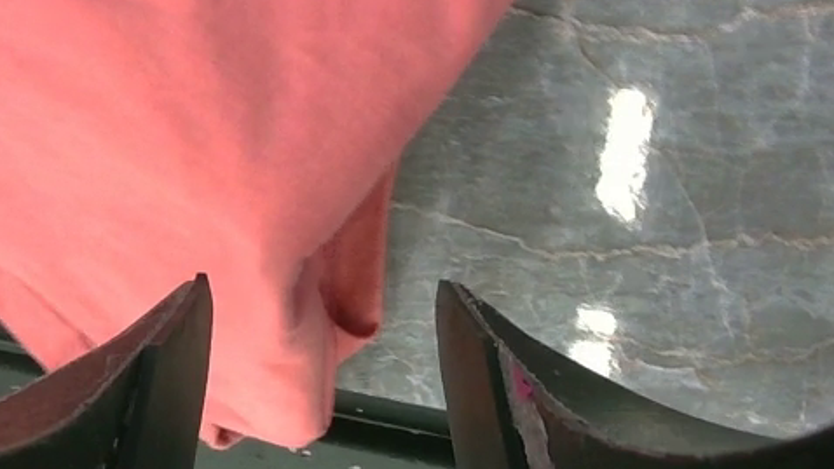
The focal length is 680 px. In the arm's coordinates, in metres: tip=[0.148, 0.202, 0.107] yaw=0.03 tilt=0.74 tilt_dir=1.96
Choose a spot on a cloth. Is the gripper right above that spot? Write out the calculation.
Cloth: at (147, 27)
Spot straight below the gripper: (408, 216)
Error right in the image ≈ -0.071 m
Error up in the image ≈ 0.062 m
Image right, in the arm's axes = (cos(yaw), sin(yaw)) = (cos(0.03), sin(0.03)) = (1.000, 0.030)
Image up, in the arm's axes = (-sin(yaw), cos(yaw)) = (-0.030, 1.000)
Move = error right × image right + error up × image up = -0.071 × (1.000, 0.030) + 0.062 × (-0.030, 1.000) = (-0.073, 0.060) m
Goal = tip + move = (0.148, 0.202) + (-0.073, 0.060) = (0.075, 0.262) m
Length of the move = √((-0.073)² + 0.060²) = 0.094 m
Lined up (within 0.02 m)? 0.094 ≥ 0.02, so no
